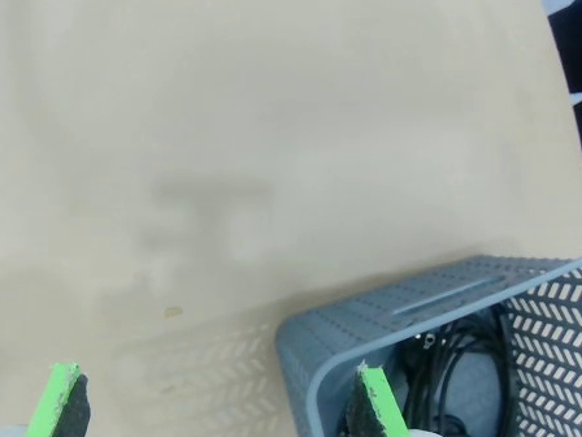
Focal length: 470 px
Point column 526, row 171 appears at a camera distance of 0.390 metres.
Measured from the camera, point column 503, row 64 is 0.385 metres away.
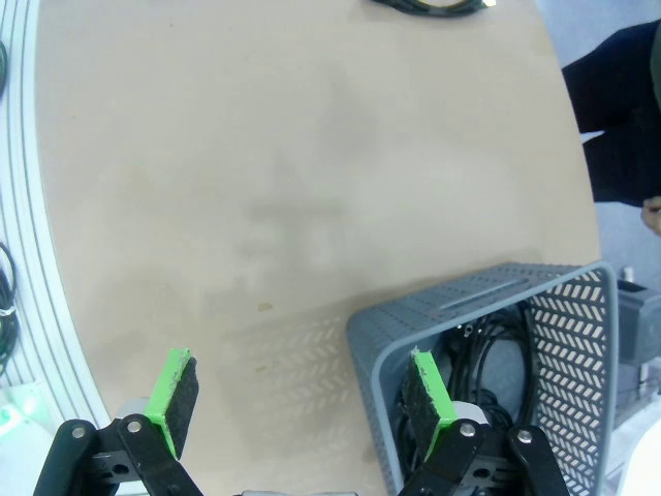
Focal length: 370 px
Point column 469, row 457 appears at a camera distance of 0.077 metres.
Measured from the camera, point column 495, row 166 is 0.359 metres away.
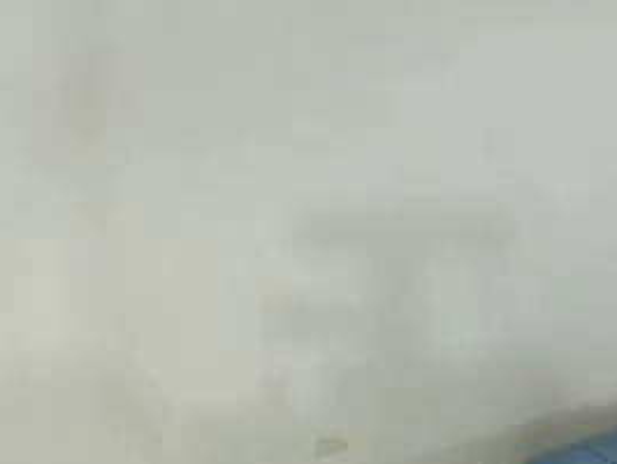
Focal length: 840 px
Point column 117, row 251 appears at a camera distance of 0.338 metres.
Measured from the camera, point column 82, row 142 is 0.342 metres away.
